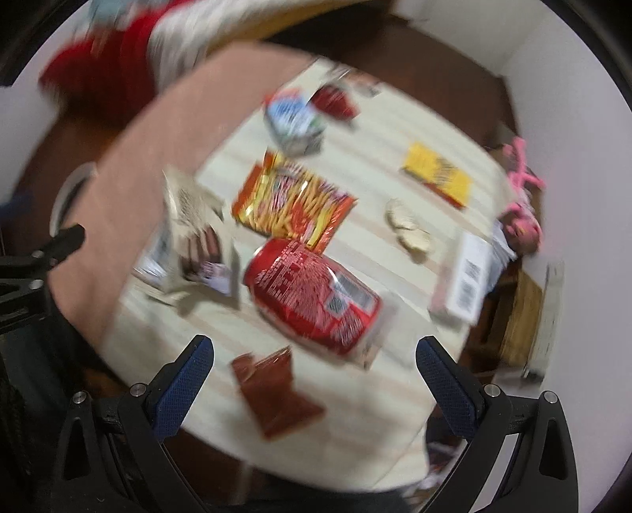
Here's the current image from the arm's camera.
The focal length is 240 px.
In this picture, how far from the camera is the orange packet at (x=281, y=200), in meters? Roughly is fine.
~0.22 m
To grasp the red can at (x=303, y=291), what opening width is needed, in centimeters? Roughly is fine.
~7 cm
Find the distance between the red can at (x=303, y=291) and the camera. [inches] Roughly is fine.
~7 in
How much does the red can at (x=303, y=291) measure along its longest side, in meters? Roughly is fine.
~0.10 m
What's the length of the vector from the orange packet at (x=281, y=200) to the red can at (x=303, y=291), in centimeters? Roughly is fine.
~10 cm
